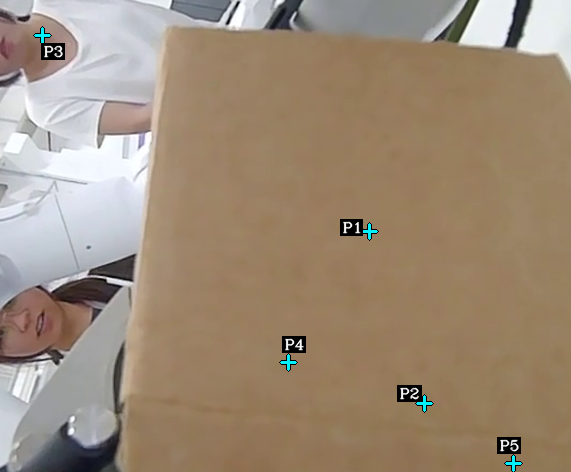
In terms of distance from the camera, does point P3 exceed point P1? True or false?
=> True.
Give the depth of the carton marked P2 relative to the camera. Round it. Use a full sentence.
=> The photo places the carton marked P2 at a depth of 7 cm.
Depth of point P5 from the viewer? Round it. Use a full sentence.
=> As far as I can tell, point P5 is 7 cm from the camera.
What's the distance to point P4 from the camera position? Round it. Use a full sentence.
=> The estimated depth of point P4 from the camera is 7 cm.
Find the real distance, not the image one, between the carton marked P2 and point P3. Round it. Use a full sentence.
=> The distance from the carton marked P2 to point P3 is 124 cm.
